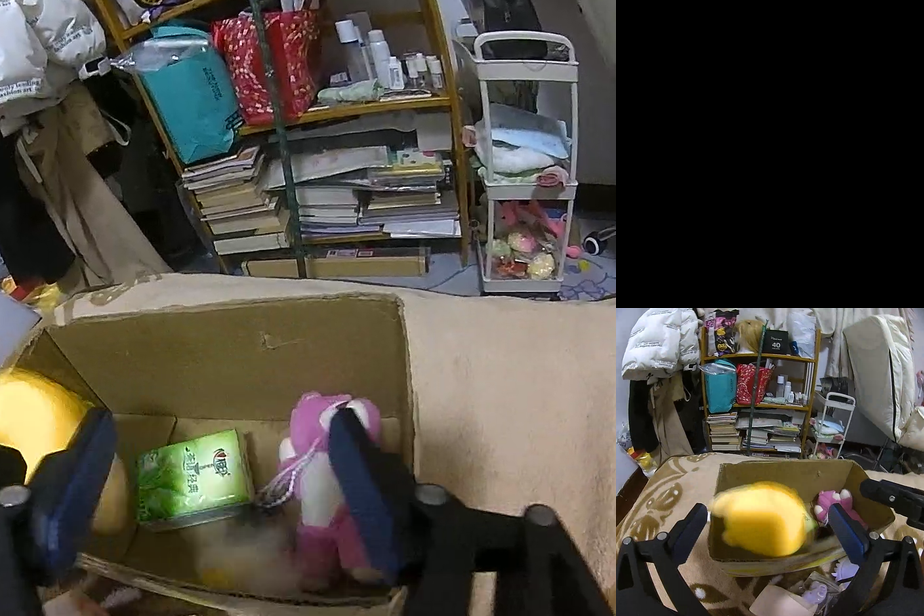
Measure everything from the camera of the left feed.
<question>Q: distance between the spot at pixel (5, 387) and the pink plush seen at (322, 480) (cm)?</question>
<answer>About 17 cm, straight-line.</answer>
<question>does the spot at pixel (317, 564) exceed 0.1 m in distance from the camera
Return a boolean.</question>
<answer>True</answer>
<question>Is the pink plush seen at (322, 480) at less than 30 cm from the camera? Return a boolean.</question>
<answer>True</answer>
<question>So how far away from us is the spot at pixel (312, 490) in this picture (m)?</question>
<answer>Around 0.20 m.</answer>
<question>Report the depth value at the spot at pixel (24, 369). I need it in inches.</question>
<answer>It's 9 in away.</answer>
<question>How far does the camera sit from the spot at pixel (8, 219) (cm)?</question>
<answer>Roughly 78 cm.</answer>
